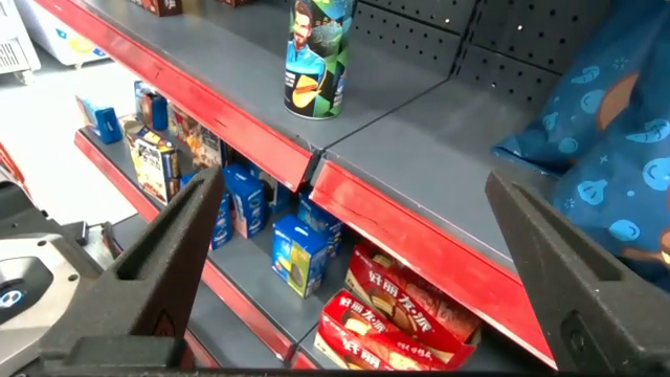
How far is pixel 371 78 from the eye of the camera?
47.1 centimetres

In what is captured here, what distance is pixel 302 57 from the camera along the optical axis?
0.33 metres

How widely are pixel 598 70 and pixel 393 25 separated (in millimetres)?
305

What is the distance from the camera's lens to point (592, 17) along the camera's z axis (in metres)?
0.38

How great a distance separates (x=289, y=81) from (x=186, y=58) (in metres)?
0.17

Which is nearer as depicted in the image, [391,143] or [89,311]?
[89,311]

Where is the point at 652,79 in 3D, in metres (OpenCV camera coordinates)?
(0.220, -0.075, 0.237)

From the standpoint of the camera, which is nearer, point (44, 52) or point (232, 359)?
point (232, 359)

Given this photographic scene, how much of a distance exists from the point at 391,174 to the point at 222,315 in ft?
1.88

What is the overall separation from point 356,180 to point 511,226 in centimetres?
20.3

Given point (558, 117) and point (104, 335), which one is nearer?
point (104, 335)

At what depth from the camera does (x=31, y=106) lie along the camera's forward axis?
1.50m

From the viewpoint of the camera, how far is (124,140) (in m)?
0.93

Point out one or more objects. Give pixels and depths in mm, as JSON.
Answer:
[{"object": "can", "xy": [313, 58], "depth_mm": 328}]

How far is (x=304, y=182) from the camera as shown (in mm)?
341

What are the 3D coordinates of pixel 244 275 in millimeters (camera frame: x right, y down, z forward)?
(-177, 173, 671)

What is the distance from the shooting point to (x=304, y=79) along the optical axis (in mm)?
344

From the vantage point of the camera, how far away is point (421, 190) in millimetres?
303
